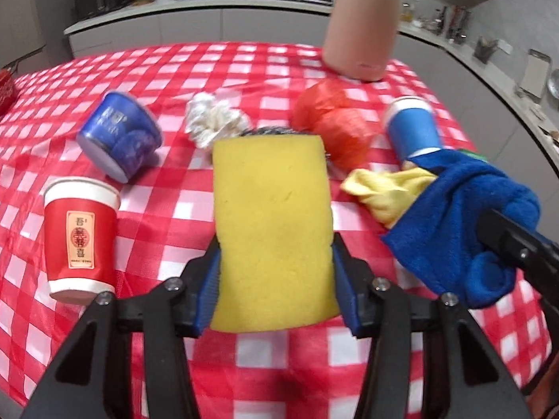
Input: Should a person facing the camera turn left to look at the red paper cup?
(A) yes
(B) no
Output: (B)
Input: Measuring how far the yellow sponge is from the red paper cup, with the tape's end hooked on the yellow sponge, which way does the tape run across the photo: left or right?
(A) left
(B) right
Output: (A)
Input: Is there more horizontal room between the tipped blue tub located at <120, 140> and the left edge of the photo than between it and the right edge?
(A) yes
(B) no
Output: (B)
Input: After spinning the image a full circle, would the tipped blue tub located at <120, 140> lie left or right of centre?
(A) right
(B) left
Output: (B)
